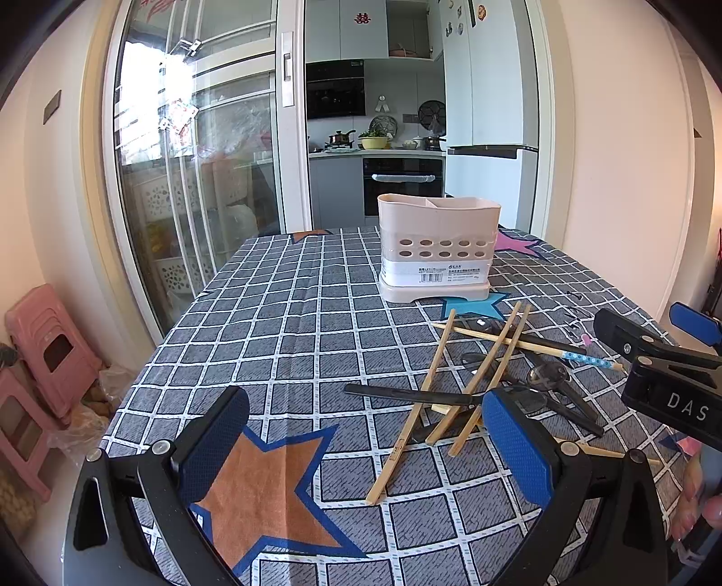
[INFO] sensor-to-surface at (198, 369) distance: 26cm
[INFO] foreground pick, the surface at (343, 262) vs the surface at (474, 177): the surface at (343, 262)
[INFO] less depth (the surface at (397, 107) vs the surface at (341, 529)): the surface at (341, 529)
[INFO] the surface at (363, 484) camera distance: 16cm
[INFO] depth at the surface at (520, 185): 68cm
